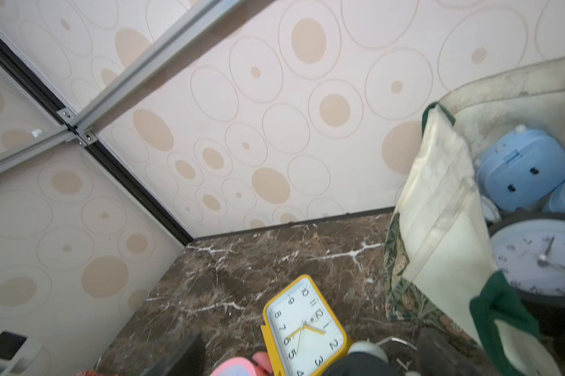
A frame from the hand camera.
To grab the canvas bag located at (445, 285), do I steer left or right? right
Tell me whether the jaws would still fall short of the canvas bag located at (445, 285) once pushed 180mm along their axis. nope
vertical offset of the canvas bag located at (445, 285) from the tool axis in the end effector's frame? down 81mm
